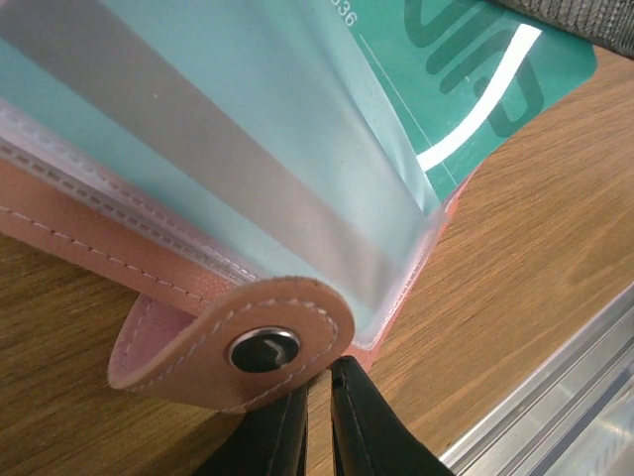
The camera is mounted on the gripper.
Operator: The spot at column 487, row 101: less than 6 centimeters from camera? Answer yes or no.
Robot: no
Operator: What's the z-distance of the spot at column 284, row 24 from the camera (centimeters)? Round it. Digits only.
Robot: 7
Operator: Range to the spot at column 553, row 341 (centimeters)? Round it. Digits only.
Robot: 17
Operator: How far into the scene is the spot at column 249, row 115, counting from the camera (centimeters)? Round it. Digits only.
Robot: 7
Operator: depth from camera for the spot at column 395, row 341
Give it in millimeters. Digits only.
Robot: 114
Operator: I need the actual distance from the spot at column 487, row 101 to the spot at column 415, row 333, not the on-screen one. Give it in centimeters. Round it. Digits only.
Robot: 7
